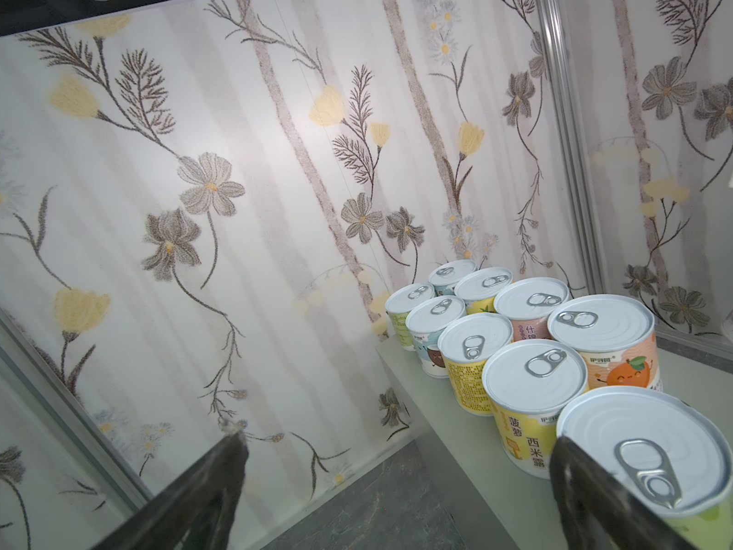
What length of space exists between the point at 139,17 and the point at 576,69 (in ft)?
2.973

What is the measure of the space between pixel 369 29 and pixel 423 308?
0.570 meters

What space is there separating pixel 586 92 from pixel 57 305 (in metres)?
1.160

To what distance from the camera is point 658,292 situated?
73.6cm

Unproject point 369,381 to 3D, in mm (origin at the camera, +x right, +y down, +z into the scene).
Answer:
(11, 243, 753)

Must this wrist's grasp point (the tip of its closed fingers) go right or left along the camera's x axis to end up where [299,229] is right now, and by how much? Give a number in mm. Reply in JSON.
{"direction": "left", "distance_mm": 143}

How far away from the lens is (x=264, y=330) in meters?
0.667

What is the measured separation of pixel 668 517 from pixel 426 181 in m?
0.669

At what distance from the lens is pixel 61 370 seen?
57.5cm

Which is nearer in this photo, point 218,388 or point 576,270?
point 218,388

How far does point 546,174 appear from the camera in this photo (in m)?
0.803

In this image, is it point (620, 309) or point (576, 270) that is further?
point (576, 270)

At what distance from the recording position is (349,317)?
0.716 m

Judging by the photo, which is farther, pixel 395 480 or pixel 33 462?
pixel 395 480

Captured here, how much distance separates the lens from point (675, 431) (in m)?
0.149

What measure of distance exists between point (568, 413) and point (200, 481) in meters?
0.203

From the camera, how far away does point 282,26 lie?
0.589 metres

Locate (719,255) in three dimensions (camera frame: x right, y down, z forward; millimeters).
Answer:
(757, -38, 584)

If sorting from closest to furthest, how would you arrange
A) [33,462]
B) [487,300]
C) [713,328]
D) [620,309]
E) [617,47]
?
1. [620,309]
2. [487,300]
3. [33,462]
4. [617,47]
5. [713,328]

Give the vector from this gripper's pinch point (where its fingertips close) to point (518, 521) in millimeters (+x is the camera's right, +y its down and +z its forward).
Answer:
(95, 107, 107)

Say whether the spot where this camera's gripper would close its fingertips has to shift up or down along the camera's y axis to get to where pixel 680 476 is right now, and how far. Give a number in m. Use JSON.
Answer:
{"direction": "down", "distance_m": 0.040}

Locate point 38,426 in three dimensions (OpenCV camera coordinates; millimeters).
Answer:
(-515, 224, 543)

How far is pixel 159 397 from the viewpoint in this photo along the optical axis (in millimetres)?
627

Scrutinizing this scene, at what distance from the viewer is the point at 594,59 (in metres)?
0.659

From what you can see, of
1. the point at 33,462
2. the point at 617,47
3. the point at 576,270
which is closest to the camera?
the point at 33,462

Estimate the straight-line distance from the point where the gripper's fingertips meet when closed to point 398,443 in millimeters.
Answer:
762

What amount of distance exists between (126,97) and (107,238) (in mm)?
221
